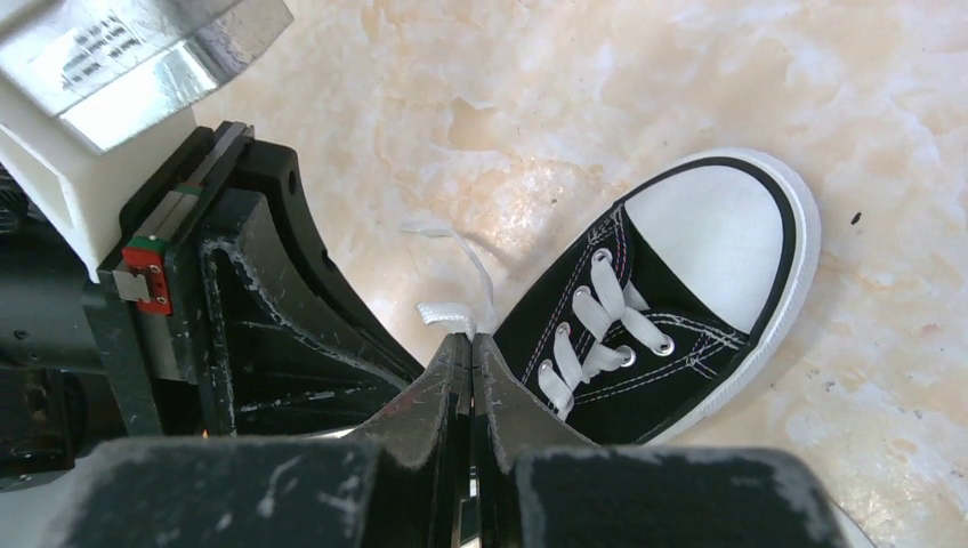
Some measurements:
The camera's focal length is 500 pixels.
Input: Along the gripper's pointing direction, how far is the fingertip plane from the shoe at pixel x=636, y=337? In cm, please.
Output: Measured along the approach axis, the fingertips are short of the shoe at pixel x=636, y=337 by 2.7cm.
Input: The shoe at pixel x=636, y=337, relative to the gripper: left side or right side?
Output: With respect to the fingers, the shoe at pixel x=636, y=337 is located on the right.
